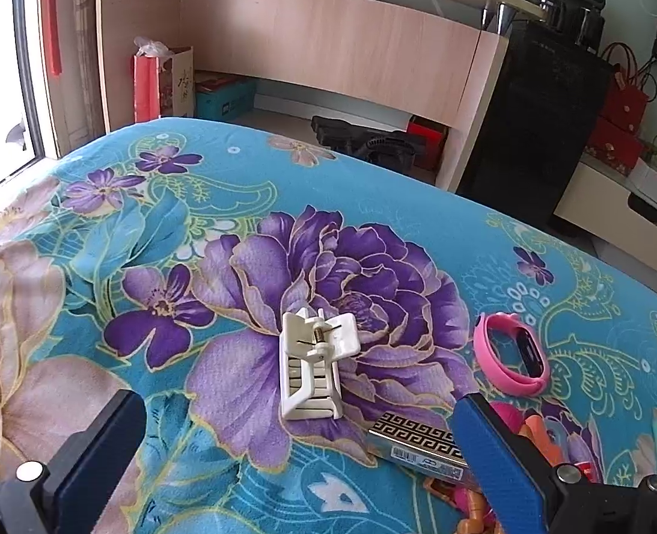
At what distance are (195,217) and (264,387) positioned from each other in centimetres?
15.3

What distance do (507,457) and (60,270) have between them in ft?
0.83

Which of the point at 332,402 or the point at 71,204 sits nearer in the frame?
the point at 332,402

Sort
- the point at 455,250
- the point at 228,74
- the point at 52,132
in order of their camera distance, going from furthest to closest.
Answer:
the point at 228,74, the point at 52,132, the point at 455,250

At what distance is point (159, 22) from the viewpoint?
1108 mm

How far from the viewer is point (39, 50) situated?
81.5 cm

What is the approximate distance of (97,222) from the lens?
0.812ft

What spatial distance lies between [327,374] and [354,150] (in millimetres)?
1054

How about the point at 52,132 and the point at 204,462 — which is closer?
the point at 204,462

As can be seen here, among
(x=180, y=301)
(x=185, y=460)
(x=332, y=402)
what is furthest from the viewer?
(x=180, y=301)

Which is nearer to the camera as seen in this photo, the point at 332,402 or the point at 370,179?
the point at 332,402

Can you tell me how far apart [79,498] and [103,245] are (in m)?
0.22

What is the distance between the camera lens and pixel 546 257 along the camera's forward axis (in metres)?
0.32

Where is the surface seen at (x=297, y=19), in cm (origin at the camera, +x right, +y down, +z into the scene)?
(-9.3, -92.4, 115.0)

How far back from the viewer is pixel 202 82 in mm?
1303

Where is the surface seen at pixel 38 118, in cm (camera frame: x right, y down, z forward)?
(-109.6, -59.9, 101.0)

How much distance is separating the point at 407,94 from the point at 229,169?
1121 mm

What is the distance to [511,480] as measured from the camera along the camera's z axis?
0.233 feet

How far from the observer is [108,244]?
9.16 inches

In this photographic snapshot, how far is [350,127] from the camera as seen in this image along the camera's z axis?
121.4 centimetres

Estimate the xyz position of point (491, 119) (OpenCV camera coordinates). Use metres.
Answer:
(0.539, -0.481, 1.060)

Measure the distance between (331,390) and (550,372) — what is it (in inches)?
6.94

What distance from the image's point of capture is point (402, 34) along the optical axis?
3.584 ft
